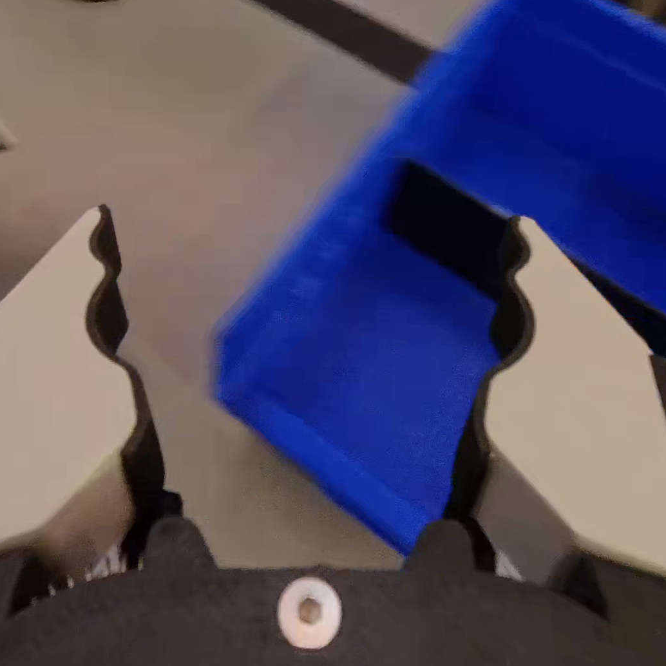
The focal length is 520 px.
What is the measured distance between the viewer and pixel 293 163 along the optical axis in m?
0.336

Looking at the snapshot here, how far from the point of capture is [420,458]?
0.292 m

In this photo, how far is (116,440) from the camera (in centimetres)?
7.1

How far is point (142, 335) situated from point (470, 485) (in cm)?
24.9

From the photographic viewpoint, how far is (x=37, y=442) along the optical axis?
0.232 feet

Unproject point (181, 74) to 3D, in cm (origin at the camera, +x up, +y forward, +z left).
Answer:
(18.7, 34.5, 11.0)

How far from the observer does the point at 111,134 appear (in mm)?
325

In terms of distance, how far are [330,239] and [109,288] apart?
156mm

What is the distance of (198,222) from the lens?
31.6 cm

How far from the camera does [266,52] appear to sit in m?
0.361

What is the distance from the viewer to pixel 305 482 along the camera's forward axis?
0.283 meters

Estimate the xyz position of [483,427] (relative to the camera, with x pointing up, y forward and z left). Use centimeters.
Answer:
(-1.2, 7.7, -2.1)

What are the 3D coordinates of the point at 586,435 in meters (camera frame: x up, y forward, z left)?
(-0.013, 0.077, -0.035)

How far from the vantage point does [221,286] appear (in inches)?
12.06
